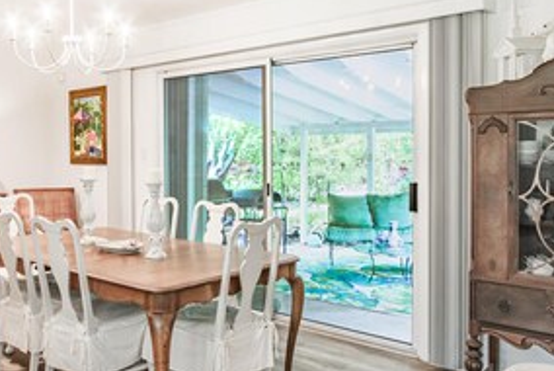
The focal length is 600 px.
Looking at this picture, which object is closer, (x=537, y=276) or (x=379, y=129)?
(x=537, y=276)

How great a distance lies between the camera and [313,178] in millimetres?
4870

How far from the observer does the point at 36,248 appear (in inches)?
109

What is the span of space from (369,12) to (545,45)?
113 centimetres

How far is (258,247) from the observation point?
2733 millimetres

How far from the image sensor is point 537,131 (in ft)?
10.0

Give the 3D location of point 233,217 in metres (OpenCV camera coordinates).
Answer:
(-0.37, 0.26, 4.88)

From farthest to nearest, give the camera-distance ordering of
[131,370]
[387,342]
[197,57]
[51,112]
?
[51,112] > [197,57] > [387,342] > [131,370]

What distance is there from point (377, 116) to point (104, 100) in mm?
2735

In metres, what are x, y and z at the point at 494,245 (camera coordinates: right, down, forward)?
(1.09, 0.30, 3.14)

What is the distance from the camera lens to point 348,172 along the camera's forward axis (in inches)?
186

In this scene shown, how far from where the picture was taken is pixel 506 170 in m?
3.11

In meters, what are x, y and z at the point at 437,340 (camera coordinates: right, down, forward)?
(0.94, 0.91, 3.66)

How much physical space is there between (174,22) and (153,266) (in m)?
2.93

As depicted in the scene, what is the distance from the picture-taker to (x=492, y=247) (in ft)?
10.3

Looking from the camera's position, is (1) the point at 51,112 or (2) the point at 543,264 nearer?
(2) the point at 543,264

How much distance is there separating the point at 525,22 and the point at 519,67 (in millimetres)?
268

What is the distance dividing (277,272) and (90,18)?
121 inches

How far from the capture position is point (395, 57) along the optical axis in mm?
4332

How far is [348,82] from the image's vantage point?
466 cm

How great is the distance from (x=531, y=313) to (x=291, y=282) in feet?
3.86

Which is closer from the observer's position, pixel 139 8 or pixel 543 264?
pixel 543 264

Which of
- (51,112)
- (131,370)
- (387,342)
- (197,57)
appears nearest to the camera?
(131,370)
